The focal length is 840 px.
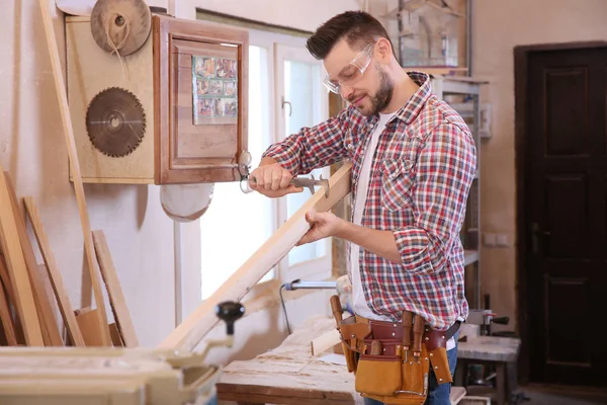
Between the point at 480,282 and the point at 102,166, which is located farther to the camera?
the point at 480,282

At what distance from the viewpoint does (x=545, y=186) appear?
6.22 meters

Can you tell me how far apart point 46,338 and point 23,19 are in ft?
3.37

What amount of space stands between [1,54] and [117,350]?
1.53 m

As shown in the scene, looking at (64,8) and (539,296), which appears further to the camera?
(539,296)

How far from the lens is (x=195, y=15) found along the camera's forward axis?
3.70 m

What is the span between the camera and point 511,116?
20.5ft

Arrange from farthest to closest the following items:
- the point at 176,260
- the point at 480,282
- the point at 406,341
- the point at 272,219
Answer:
the point at 480,282
the point at 272,219
the point at 176,260
the point at 406,341

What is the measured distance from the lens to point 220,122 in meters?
3.03

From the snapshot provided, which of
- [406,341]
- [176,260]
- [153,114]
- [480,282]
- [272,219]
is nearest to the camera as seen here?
[406,341]

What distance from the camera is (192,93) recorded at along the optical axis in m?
2.89

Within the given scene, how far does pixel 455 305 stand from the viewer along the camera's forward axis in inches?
88.4

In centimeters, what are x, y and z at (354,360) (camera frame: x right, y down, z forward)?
(15, 47, 247)

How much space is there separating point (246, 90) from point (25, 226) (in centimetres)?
96

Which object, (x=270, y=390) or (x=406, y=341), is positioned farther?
(x=270, y=390)

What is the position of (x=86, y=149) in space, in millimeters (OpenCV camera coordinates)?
(-746, -183, 2881)

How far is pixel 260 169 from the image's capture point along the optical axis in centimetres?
235

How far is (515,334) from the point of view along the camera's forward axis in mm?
5418

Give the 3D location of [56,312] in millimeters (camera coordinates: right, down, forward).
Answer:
(-827, 367, 2799)

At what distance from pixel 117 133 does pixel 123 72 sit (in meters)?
0.20

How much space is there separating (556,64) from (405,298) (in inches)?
175

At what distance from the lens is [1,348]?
58.1 inches

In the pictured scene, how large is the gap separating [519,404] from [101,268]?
12.2ft
